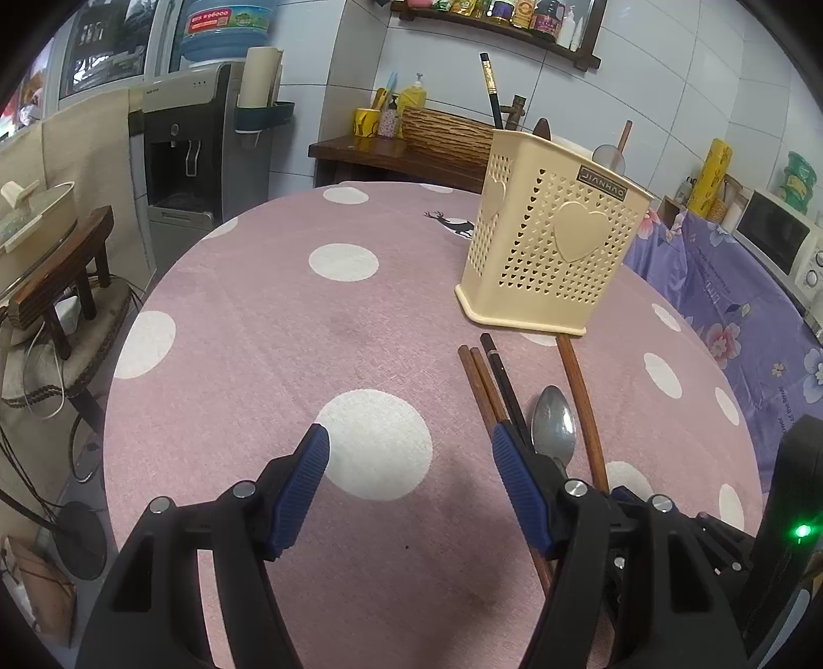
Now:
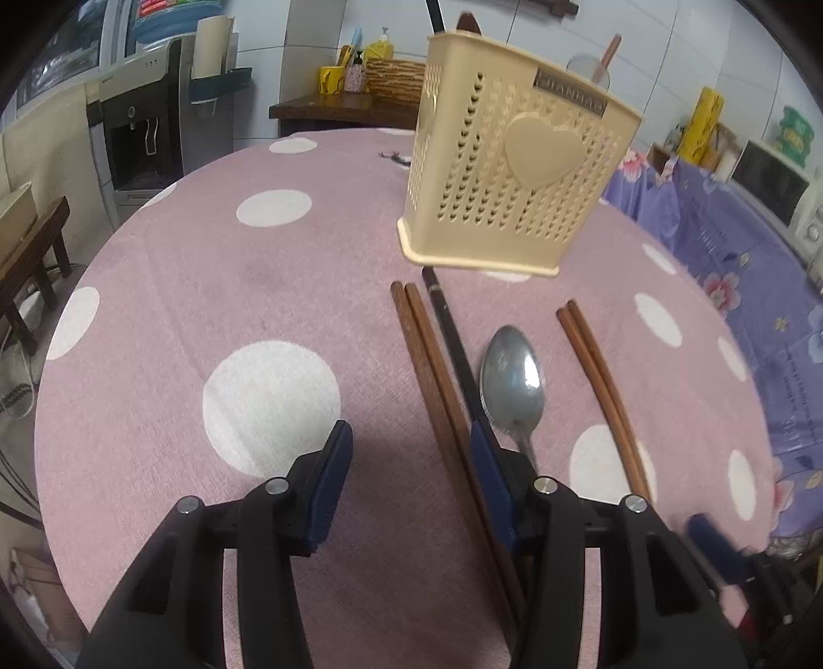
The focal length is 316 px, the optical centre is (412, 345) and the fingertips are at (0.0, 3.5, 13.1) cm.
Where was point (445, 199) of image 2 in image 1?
[506, 269]
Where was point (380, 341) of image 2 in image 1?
[457, 394]
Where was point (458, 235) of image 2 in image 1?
[513, 300]
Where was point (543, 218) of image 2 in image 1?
[577, 286]
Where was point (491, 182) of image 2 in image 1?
[541, 257]
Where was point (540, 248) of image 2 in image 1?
[573, 311]
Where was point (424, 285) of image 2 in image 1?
[483, 350]
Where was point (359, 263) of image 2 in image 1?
[430, 326]
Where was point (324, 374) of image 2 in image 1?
[416, 419]
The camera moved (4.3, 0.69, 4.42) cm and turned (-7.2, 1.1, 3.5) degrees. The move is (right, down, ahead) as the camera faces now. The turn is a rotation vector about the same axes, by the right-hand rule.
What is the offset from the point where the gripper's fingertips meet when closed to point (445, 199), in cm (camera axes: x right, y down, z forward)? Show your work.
Match in image 1: (506, 269)
Lens distortion: small
Corrected for the turn = (506, 269) rotated by (7.2, -1.1, -3.5) degrees = (497, 220)
Disparity in x = 497 - 445 = 52 px
Pixels from centre = 497 - 412 = 85 px
Depth = (focal length * move right - pixels from centre * move ahead) / disparity = (316 * 4.3 - 85 * 4.42) / 52 = (1358.8 - 375.7) / 52 = 983.1 / 52 = 18.9 cm
Right of the camera ≈ 2.2 cm
Down from the camera ≈ -9.5 cm
Offset = (right, down, depth) - fingertips = (2.2, -9.5, 18.9) - (0.0, 3.5, 13.1) = (2.2, -13.0, 5.8) cm
Would closing now pinch that exact spot? no
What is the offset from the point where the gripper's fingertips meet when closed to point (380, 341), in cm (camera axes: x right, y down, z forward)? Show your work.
Match in image 1: (457, 394)
Lens distortion: small
Corrected for the turn = (457, 394) rotated by (7.2, -1.1, -3.5) degrees = (452, 351)
Disparity in x = 452 - 380 = 72 px
Pixels from centre = 452 - 412 = 40 px
Depth = (focal length * move right - pixels from centre * move ahead) / disparity = (316 * 4.3 - 40 * 4.42) / 72 = (1358.8 - 176.8) / 72 = 1182 / 72 = 16.4 cm
Right of the camera = (x - centre x) * depth / focal length = (380 - 412) * 16.4 / 316 = -1.7 cm
Down from the camera = (y - centre y) * depth / focal length = (341 - 345) * 16.4 / 316 = -0.2 cm
Offset = (right, down, depth) - fingertips = (-1.7, -0.2, 16.4) - (0.0, 3.5, 13.1) = (-1.7, -3.7, 3.3) cm
Would closing now pinch that exact spot? no
